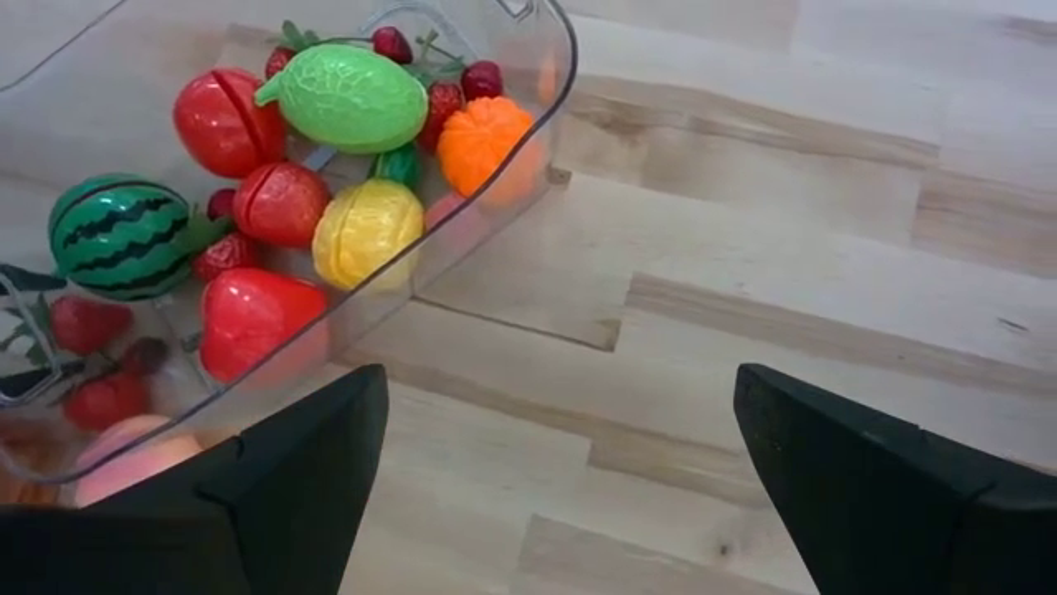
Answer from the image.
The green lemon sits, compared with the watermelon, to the right in the photo.
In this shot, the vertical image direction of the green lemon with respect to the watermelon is up.
